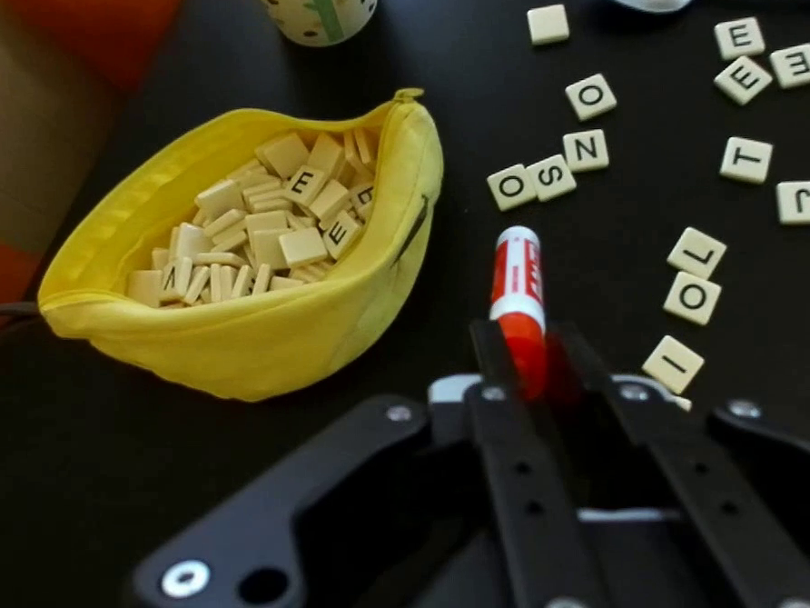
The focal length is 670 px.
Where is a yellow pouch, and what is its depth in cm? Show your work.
Position in the image: (296, 335)
Edge pixels: (40, 282), (431, 232)
Apparent span = √((431 - 40)² + (282 - 232)²) = 394 px
Actual span ≈ 17.1 cm
Distance = focal length × actual span / apparent span = 670 × 17.1 / 394 = 29.1 cm
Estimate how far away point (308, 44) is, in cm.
37.0
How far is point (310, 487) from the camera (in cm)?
9.9
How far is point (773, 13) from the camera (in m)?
0.328
